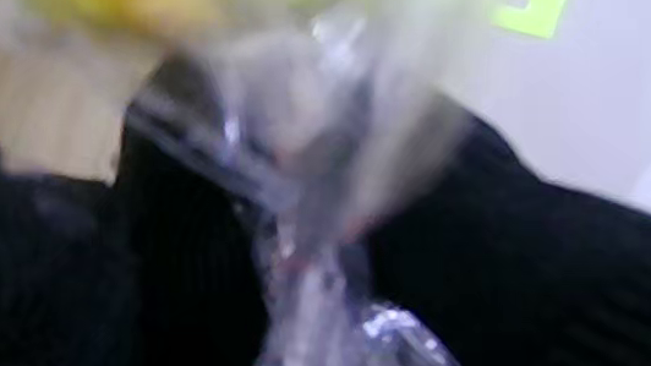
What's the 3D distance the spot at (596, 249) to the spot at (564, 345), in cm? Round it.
The spot at (596, 249) and the spot at (564, 345) sit about 1 centimeter from each other.
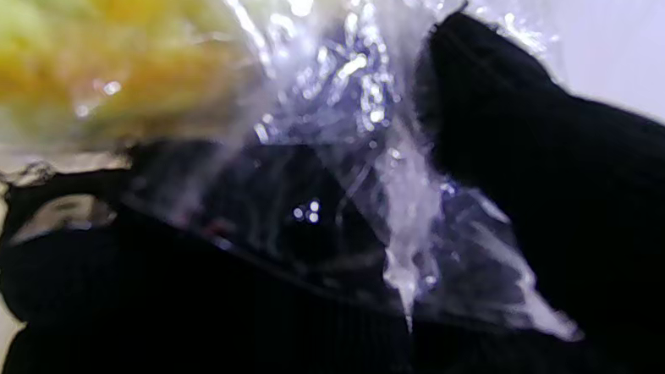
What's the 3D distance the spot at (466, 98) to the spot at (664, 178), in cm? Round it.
The spot at (466, 98) and the spot at (664, 178) sit about 3 centimeters from each other.
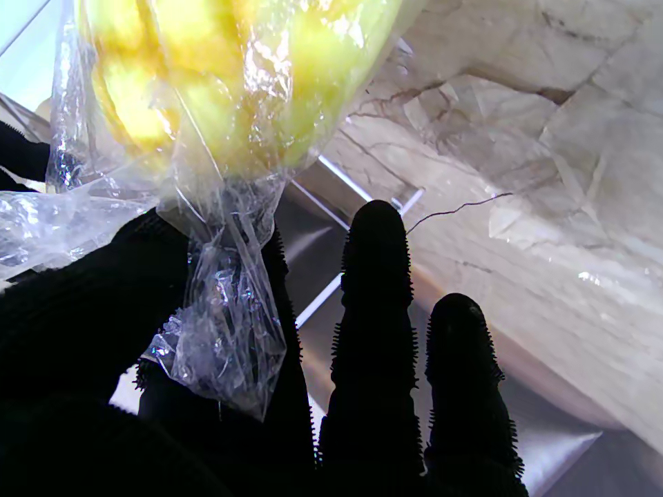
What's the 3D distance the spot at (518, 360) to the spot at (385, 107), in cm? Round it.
The spot at (518, 360) and the spot at (385, 107) sit about 35 centimeters from each other.
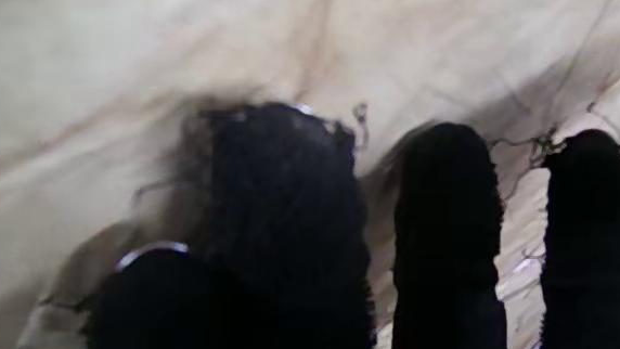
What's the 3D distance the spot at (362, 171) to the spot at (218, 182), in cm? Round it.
The spot at (362, 171) and the spot at (218, 182) sit about 3 centimeters from each other.
